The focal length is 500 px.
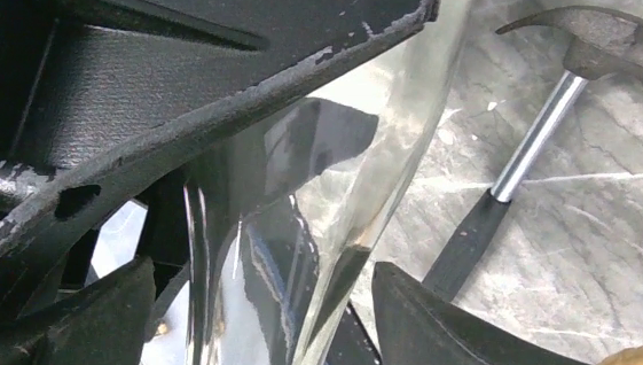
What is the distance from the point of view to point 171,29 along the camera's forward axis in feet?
0.321

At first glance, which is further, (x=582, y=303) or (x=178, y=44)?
(x=582, y=303)

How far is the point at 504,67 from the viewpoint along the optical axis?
224 mm

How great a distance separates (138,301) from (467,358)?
0.089m

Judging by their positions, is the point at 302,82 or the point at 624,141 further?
the point at 624,141

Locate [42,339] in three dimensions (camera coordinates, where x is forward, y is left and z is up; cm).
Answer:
(8.0, 4.8, -2.7)

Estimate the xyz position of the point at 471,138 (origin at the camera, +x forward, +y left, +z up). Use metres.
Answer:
(0.247, -0.071, 0.021)

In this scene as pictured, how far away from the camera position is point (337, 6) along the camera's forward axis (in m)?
0.101

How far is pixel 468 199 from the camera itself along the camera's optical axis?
10.17 inches

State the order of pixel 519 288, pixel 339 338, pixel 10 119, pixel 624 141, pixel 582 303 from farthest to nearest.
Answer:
1. pixel 339 338
2. pixel 519 288
3. pixel 582 303
4. pixel 624 141
5. pixel 10 119

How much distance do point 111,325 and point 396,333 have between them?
0.066 metres

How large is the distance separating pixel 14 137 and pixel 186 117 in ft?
0.119

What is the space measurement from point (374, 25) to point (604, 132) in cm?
14.6

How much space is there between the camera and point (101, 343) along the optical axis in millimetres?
103

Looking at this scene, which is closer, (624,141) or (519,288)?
(624,141)

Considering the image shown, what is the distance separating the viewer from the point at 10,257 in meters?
0.081

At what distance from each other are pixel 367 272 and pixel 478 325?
235 mm

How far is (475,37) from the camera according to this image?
0.230 m

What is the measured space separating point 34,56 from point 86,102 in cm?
1.4

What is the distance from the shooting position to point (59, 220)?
3.37 inches

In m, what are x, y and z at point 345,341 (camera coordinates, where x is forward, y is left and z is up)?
(0.366, -0.017, -0.118)

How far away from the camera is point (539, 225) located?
236 mm

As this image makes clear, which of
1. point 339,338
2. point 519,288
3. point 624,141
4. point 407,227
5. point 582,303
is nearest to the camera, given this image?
point 624,141
